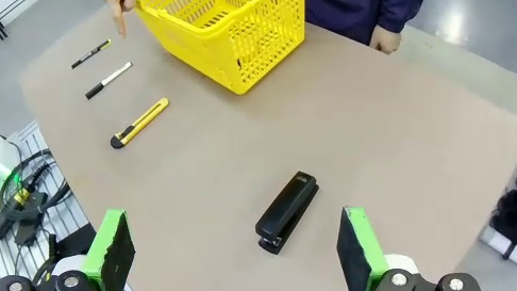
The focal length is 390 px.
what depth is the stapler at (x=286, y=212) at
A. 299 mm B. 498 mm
B.
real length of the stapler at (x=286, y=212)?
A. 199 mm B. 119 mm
B.
